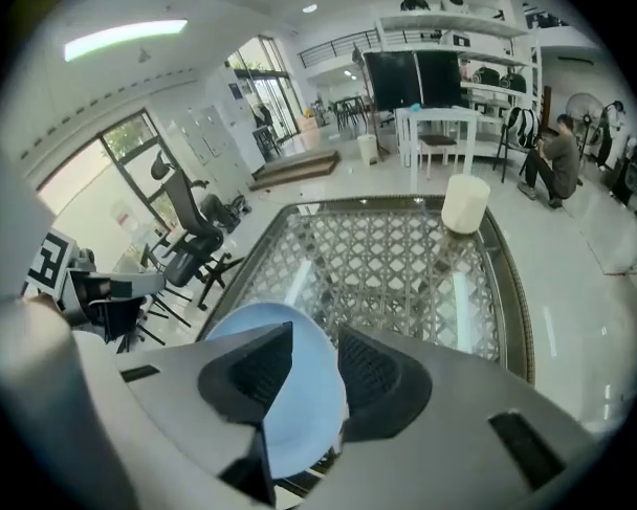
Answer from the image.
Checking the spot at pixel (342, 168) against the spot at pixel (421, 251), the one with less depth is the spot at pixel (421, 251).
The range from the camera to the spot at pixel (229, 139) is 2.31 m.
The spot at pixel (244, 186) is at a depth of 2.83 m.
